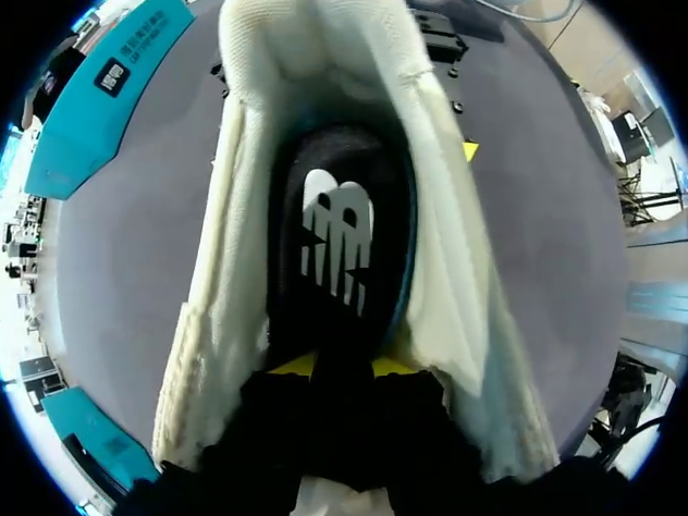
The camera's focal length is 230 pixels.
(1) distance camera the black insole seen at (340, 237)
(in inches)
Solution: ~3.9 inches
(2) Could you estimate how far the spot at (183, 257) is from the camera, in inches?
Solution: ~5.6 inches
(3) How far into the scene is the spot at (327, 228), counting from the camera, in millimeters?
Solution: ~100 millimeters
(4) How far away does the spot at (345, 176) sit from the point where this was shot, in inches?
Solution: ~3.9 inches
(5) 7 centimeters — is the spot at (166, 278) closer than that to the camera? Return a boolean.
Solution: false
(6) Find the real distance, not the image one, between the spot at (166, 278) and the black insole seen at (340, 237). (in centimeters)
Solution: ~14.9 centimeters
